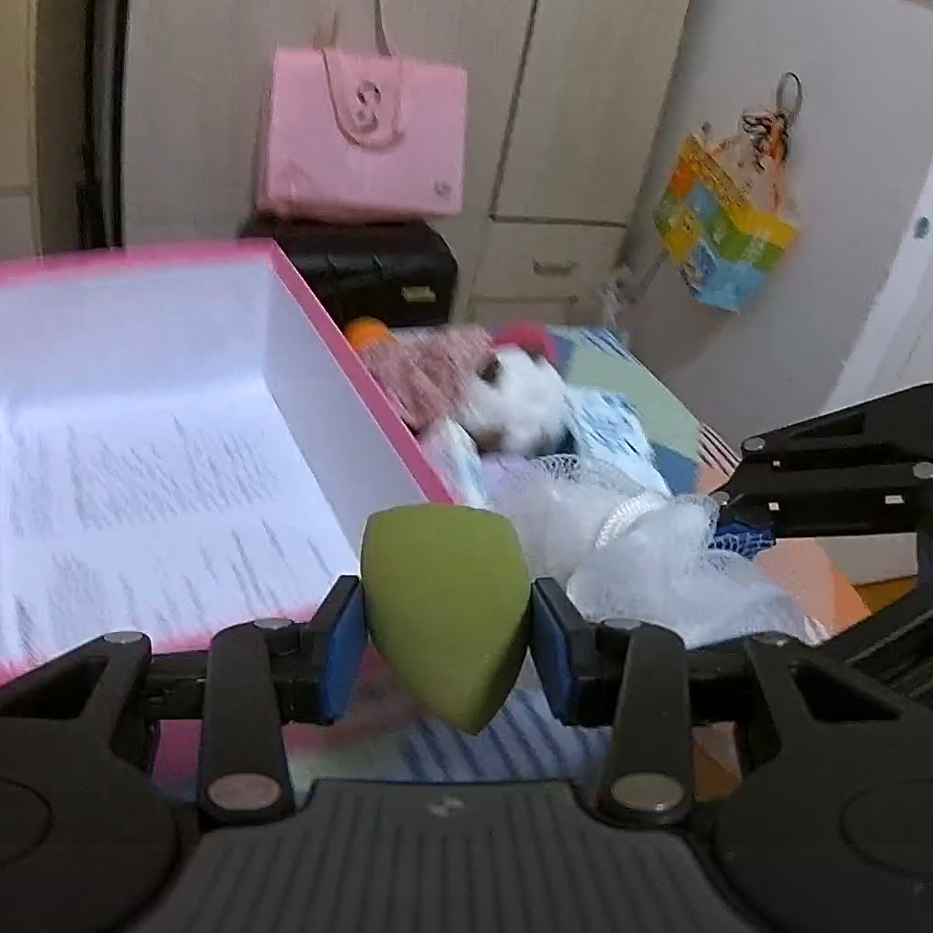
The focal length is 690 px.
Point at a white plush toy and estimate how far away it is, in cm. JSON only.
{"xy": [517, 399], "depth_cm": 42.8}
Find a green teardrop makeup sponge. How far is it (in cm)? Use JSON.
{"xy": [445, 602], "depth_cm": 13.9}
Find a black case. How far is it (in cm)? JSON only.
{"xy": [379, 270], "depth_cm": 100.9}
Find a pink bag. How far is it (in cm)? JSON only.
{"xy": [365, 132], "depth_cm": 96.8}
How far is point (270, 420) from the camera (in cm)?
44.3
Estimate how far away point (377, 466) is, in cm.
31.2
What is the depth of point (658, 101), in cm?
122.4
